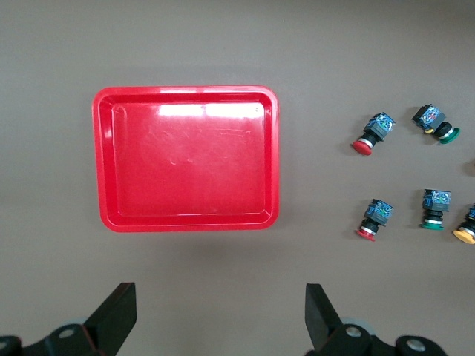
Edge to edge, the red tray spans 32.5 centimetres.
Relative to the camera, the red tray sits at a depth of 54.4 centimetres.
